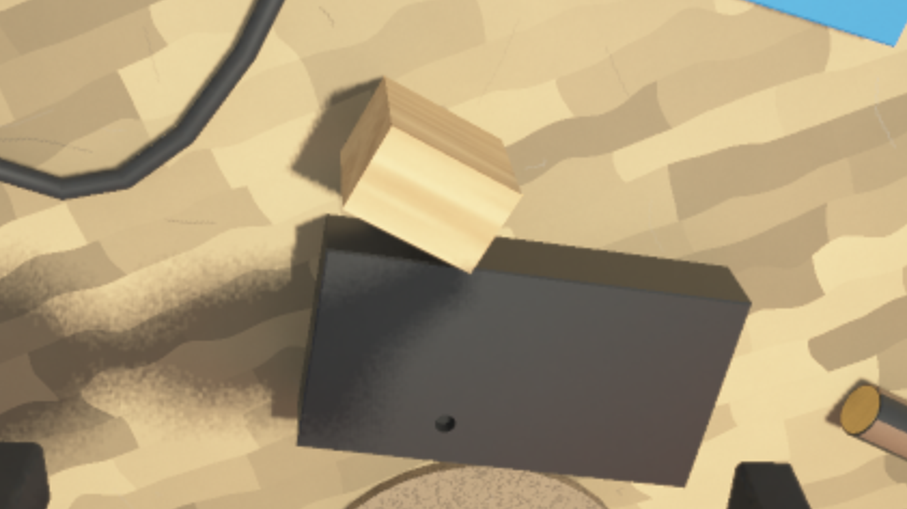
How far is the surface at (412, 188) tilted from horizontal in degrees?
0
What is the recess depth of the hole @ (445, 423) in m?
0.004
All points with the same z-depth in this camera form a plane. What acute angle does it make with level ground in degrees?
27
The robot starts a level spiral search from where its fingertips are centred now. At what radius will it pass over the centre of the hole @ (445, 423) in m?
0.059
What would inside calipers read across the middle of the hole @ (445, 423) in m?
0.005
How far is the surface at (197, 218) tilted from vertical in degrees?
90
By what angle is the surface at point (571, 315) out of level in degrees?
0
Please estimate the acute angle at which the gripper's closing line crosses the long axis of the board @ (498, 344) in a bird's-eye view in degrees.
8
